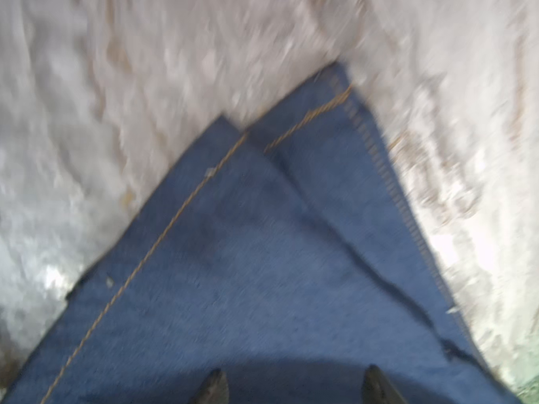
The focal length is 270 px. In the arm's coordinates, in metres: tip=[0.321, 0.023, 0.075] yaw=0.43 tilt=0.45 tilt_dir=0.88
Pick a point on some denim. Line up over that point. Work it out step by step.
Denim: pixel (268, 267)
Where the gripper would land: (252, 297)
Offset right in the image: about 0.009 m
Offset up in the image: about 0.016 m
Image right, in the arm's axes = (cos(yaw), sin(yaw)) = (cos(0.43), sin(0.43)) = (0.909, 0.417)
Image up, in the arm's axes = (-sin(yaw), cos(yaw)) = (-0.417, 0.909)
Move = offset right * image right + offset up * image up = 0.009 * (0.909, 0.417) + 0.016 * (-0.417, 0.909) = (0.002, 0.018) m
Goal = tip + move = (0.321, 0.023) + (0.002, 0.018) = (0.323, 0.041) m
Length of the move = sqrt(0.002^2 + 0.018^2) = 0.018 m
Lined up before the move (within 0.02 m)? 0.018 < 0.02, so yes
